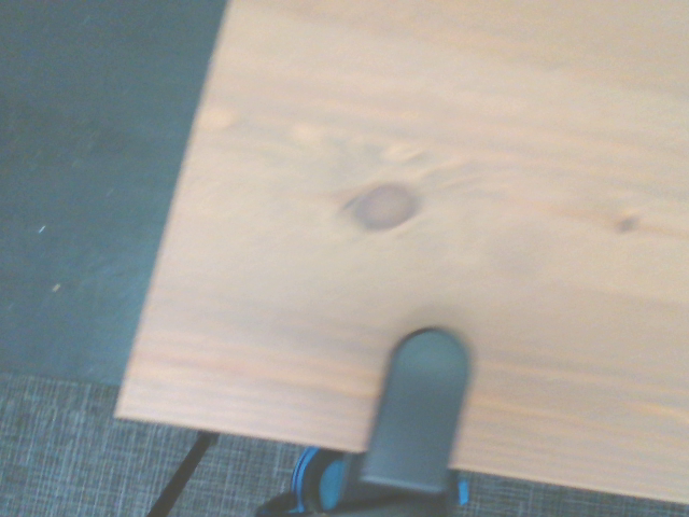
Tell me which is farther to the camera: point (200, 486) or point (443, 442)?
point (200, 486)

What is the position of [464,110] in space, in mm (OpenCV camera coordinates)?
(56, -67, 309)

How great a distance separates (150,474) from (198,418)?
0.833 meters

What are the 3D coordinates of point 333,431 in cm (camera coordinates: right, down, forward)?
(-0.6, 8.1, 29.6)

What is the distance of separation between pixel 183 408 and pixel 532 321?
164 mm

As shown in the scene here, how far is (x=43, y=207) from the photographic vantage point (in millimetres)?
327

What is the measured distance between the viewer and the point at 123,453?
104.0cm

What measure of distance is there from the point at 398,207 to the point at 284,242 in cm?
5.5

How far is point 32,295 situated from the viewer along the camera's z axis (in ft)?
1.062

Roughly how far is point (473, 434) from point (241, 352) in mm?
113

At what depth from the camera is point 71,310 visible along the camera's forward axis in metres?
0.324

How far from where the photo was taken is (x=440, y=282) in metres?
0.303

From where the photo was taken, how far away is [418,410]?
286mm

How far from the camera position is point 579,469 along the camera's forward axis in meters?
0.305

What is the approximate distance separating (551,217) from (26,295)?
0.257 meters

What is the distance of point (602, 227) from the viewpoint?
31.1 centimetres

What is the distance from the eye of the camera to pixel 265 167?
300 mm

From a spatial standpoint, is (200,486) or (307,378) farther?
(200,486)

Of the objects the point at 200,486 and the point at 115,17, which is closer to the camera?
the point at 115,17

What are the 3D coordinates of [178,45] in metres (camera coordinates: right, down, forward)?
(-0.085, -0.105, 0.334)

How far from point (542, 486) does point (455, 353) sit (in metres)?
0.891
